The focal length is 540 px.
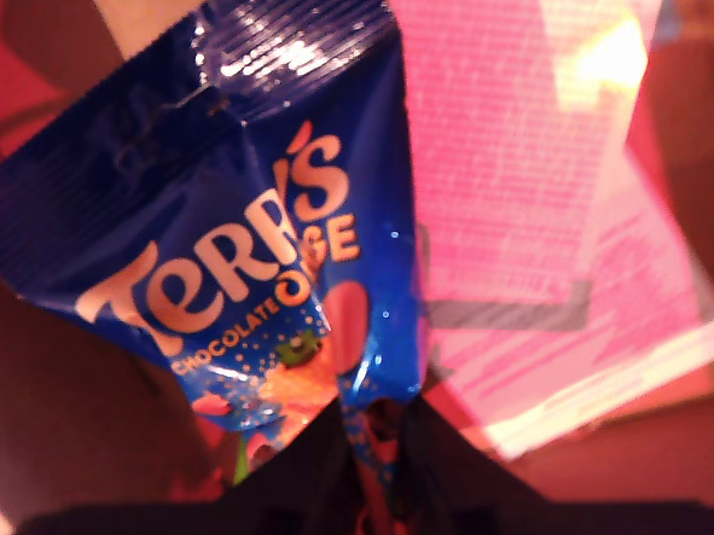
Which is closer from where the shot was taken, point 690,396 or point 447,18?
point 447,18

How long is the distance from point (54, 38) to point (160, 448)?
5.11 inches

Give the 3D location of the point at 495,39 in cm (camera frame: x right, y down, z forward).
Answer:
(3.5, -5.7, 13.8)

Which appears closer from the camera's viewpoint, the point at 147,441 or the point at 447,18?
the point at 447,18

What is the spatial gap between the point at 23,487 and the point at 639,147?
0.603 ft

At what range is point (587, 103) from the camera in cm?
14.1

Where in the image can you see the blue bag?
(243, 236)

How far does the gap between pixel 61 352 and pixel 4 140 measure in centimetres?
6.4

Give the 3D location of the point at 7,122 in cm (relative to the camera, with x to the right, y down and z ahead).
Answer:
(-10.0, -4.1, 15.8)

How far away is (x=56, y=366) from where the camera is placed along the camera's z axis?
0.161 metres

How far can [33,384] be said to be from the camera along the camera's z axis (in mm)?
152

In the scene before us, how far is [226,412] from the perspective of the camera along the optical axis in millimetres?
129

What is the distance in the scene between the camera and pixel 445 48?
5.50 inches

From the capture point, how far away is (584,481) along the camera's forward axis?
6.26 inches

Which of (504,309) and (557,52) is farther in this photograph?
(504,309)

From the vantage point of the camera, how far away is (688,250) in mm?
155

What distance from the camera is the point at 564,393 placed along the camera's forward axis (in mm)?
176

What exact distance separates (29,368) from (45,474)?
0.095 ft
